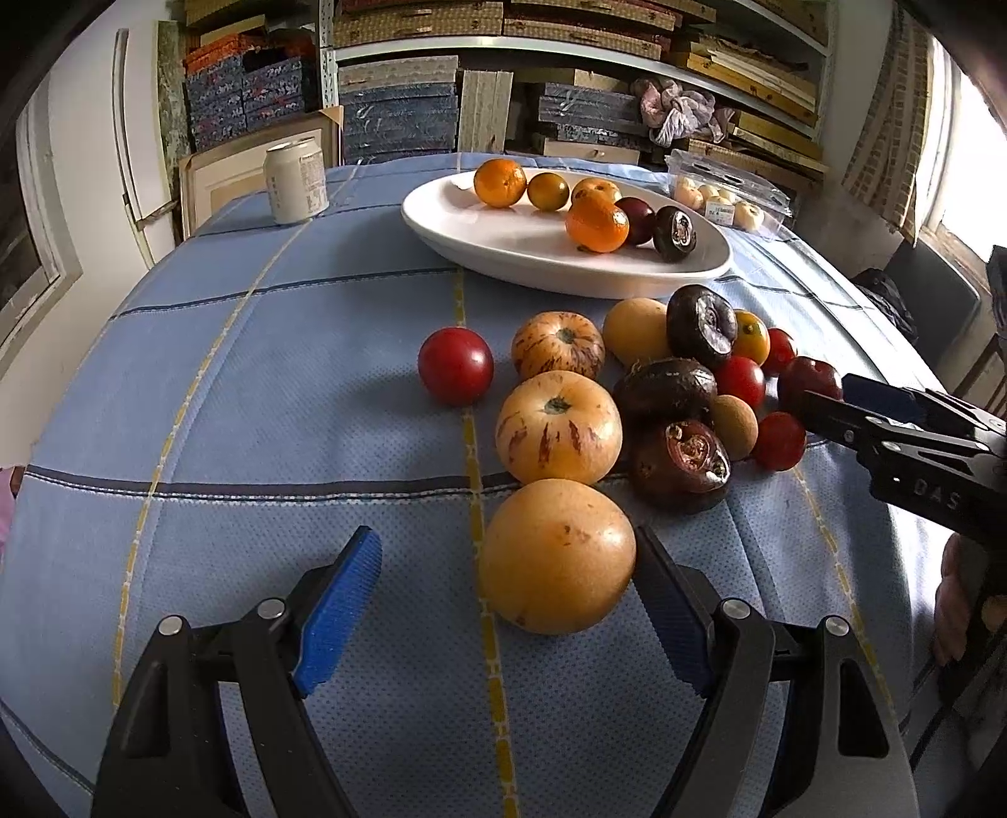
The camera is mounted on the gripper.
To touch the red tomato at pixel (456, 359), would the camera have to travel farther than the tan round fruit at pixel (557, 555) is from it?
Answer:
yes
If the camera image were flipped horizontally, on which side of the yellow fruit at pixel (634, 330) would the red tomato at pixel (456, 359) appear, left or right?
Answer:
right
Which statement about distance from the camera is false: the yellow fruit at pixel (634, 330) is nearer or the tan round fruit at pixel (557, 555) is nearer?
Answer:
the yellow fruit is nearer
